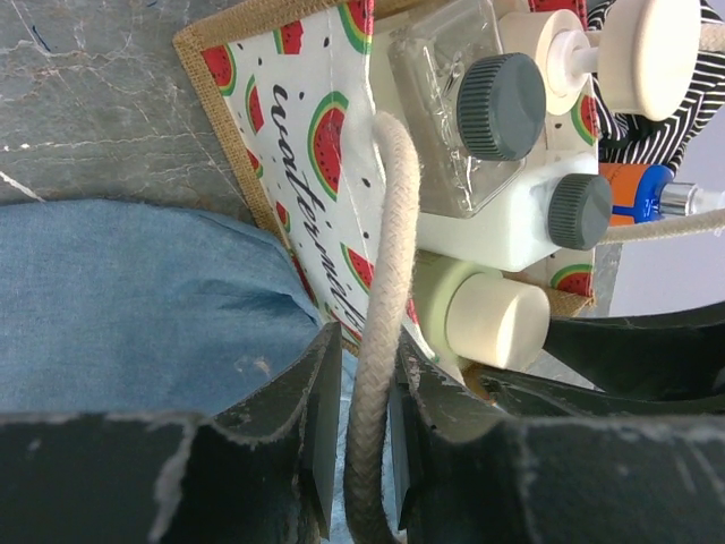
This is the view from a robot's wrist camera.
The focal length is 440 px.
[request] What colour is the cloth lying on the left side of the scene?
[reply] The cloth is blue.
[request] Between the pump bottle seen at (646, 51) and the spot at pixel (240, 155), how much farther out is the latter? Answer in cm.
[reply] approximately 12.2 cm
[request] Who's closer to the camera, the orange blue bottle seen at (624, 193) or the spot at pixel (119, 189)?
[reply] the spot at pixel (119, 189)
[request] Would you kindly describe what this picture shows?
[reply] The picture shows a dark gripper at a rope handle of a watermelon-patterned bag filled with several bottles, with a blue cloth lying beside it on a grey surface.
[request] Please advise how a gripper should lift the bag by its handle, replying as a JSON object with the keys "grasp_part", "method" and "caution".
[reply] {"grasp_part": "rope handle", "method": "Close the fingers firmly around the rope and lift slowly and vertically.", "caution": "Keep the bag upright so that the bottles inside do not fall out."}
